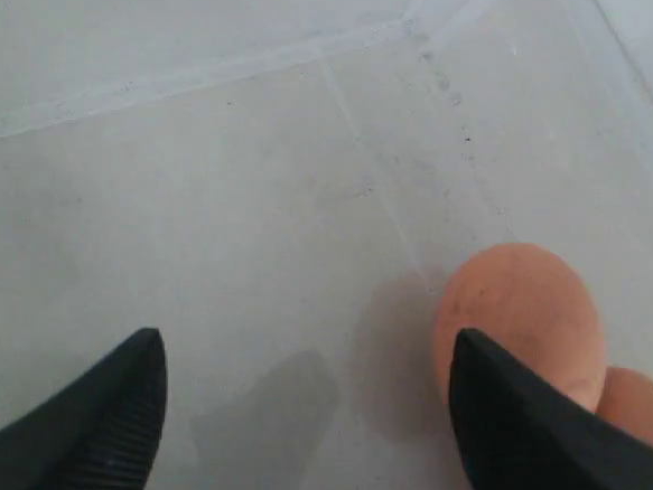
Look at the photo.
### Estimate the distance that separates the surface at [358, 311] and the surface at [437, 251]. Give it in cm. A rough figure will do. Digits only.
4

### Estimate the distance that separates the surface at [3, 130] and the surface at [513, 159]. Give it in cm. A rough figure will do. Digits only.
18

### Estimate the distance that separates the surface at [418, 159] and the surface at [492, 129]. Give it in cm. A rough figure will do. Digits only.
4

### Work out how far the surface at [358, 311] is from the camera's viewpoint. Give it in cm. A rough figure will do. Digits only.
17

